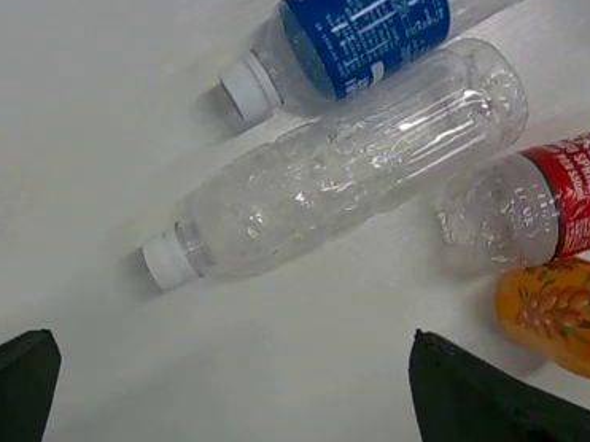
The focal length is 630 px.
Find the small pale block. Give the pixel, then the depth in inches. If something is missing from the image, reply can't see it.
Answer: can't see it
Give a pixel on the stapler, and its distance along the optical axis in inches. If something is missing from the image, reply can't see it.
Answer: can't see it
